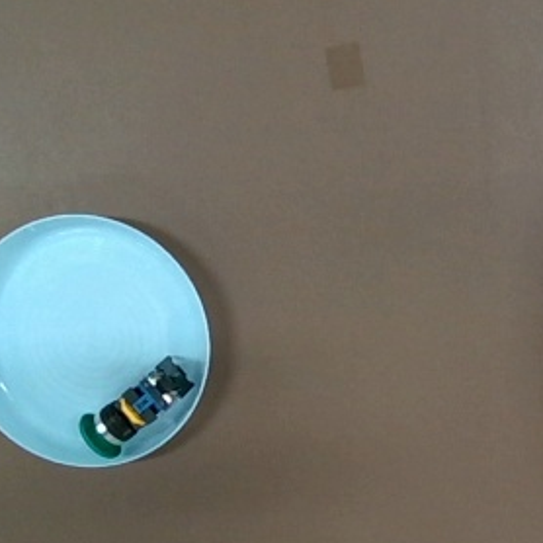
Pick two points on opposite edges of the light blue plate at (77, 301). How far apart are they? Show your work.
Physical size: about 18.3 cm
Edges: (83, 215), (83, 465)
Apparent size = 465 - 215 = 250 px
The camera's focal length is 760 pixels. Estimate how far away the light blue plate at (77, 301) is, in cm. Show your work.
Distance from the camera = focal length * physical size / apparent size = 760 * 18.3 / 250 = 55.6 cm
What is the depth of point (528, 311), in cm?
54.3
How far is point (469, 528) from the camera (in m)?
0.569
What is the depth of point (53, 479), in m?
0.577
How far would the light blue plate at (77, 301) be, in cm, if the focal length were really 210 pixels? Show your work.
Distance from the camera = focal length * physical size / apparent size = 210 * 18.3 / 250 = 15.4 cm
